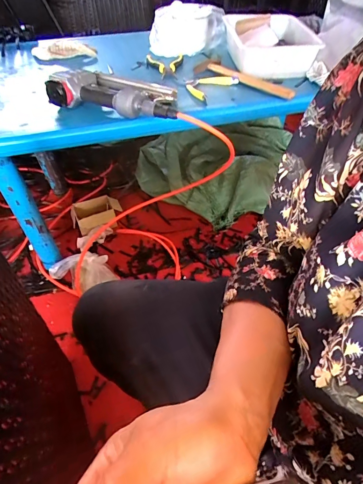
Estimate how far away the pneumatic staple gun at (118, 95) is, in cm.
71.4
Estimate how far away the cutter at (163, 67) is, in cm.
83.7
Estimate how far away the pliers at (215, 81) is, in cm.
77.3
